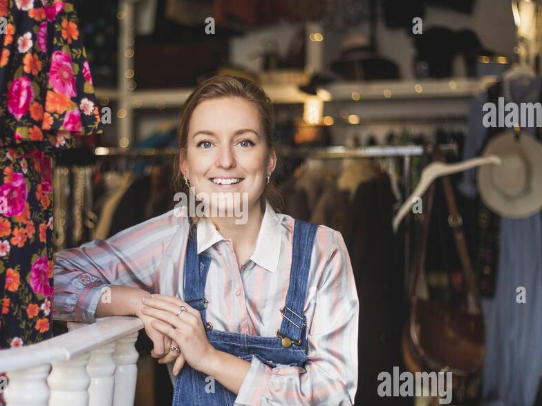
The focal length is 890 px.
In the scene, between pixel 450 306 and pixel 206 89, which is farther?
pixel 450 306

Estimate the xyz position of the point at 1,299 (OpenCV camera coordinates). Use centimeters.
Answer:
(-65, 23, 211)

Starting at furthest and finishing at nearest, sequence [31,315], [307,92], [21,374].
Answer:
[307,92] > [31,315] > [21,374]

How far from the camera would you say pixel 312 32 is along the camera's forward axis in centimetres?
423

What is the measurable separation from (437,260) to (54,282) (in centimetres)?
156

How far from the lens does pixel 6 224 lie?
211 cm

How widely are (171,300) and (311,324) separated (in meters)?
0.34

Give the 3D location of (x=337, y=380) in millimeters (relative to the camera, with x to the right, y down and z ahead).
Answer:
(151, 404, 2014)

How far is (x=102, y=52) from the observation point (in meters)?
4.37

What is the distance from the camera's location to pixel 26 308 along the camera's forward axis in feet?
7.06

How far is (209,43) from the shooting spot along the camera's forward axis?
4.31 meters

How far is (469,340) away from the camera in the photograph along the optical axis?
3200mm

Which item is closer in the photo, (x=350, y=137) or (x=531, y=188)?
(x=531, y=188)

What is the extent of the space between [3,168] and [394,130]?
7.52ft

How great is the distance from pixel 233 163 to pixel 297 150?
1.17 metres

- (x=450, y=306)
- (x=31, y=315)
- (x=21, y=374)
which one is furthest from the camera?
(x=450, y=306)

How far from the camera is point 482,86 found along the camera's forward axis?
3.90 meters

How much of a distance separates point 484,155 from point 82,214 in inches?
64.3

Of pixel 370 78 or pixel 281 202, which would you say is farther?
pixel 370 78

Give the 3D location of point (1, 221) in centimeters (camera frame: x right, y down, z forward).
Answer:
(-65, 4, 210)

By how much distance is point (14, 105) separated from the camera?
2.08 meters

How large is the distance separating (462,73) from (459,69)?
0.08ft

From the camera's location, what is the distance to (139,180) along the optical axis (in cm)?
339
